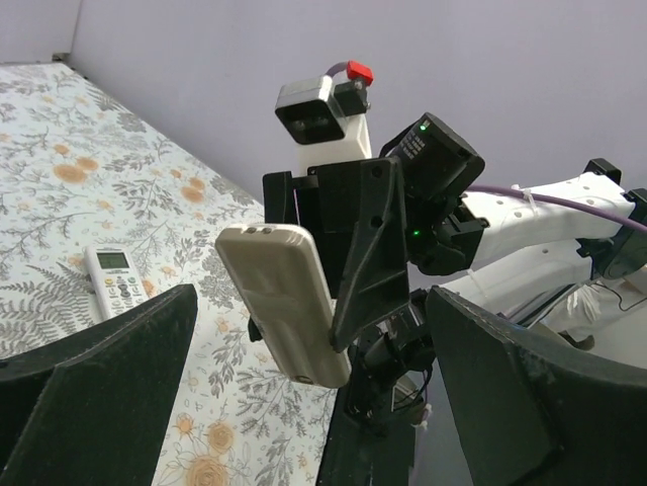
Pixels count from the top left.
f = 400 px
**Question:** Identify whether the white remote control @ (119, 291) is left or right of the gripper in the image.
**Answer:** left

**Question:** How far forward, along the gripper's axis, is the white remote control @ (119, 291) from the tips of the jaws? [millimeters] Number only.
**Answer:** 153

